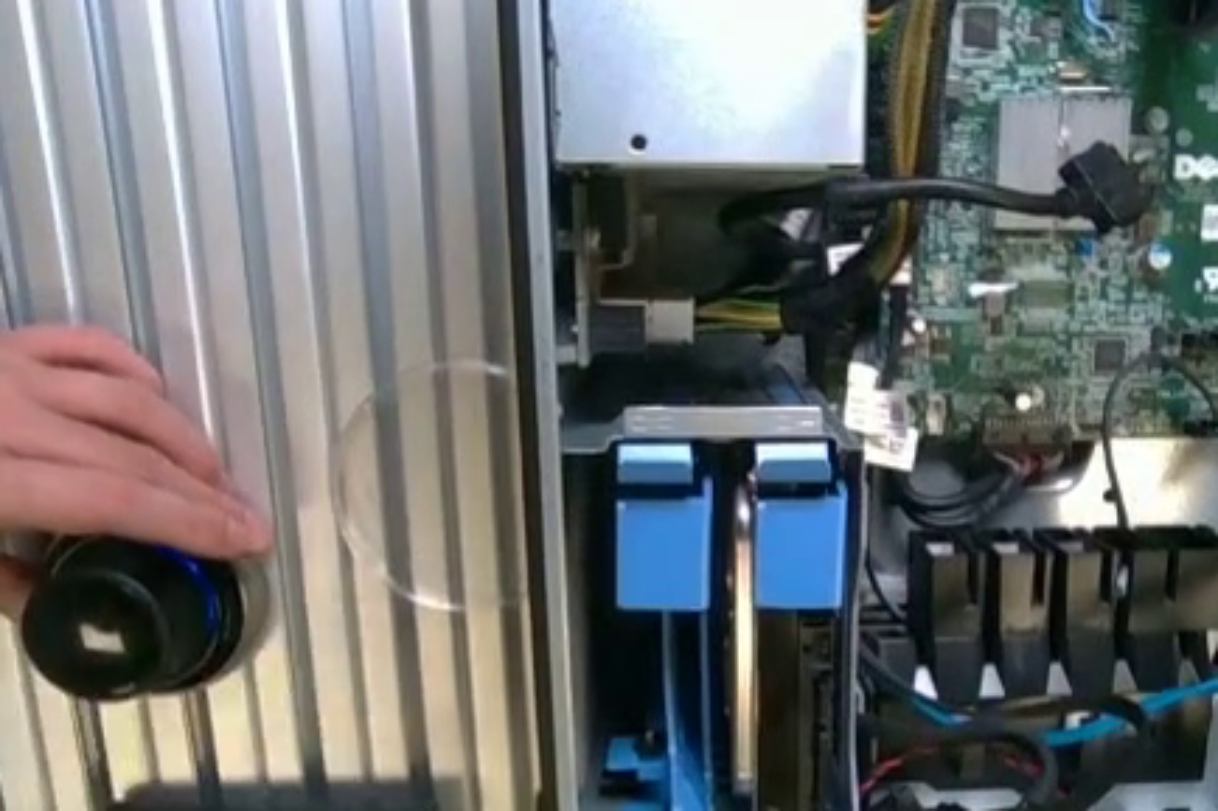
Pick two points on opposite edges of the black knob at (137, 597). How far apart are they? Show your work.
Physical span ≈ 5.1 cm
Edges: (137, 543), (137, 697)
Apparent span = 697 - 543 = 154 px
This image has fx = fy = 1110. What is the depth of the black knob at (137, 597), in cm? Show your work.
Depth = focal length · physical span / apparent span = 1110 · 5.1 / 154 = 36.8 cm
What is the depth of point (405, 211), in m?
0.381
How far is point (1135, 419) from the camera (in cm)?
39.4
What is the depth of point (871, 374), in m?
0.328
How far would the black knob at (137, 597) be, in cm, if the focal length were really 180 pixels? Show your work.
Depth = focal length · physical span / apparent span = 180 · 5.1 / 154 = 6.0 cm
